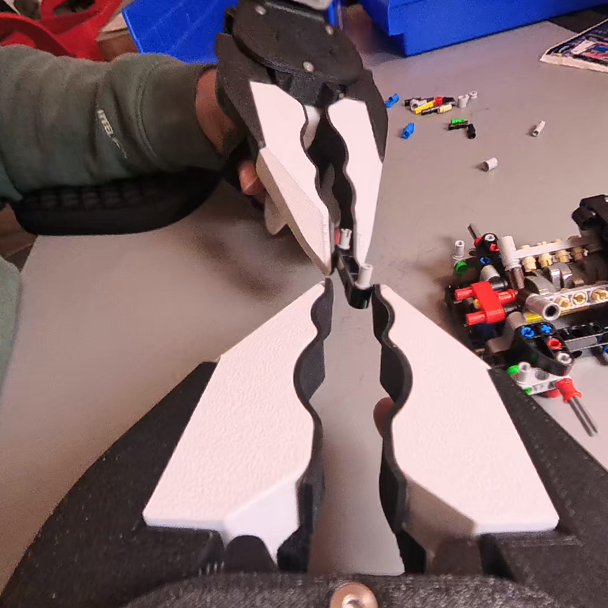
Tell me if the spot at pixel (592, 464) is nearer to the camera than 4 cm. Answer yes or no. No
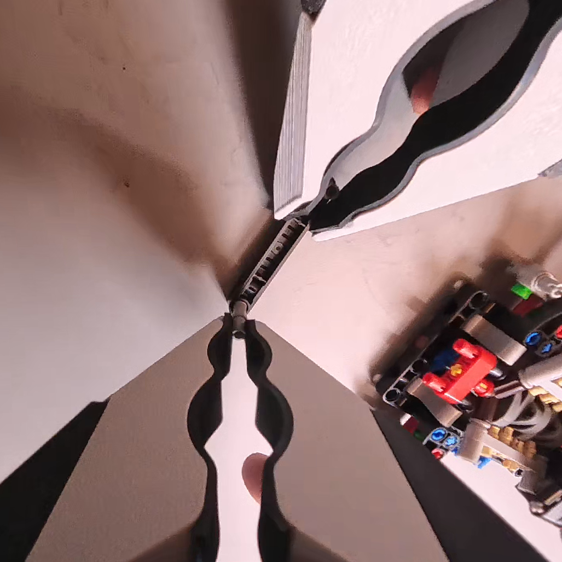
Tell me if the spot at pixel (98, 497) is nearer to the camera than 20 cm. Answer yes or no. Yes
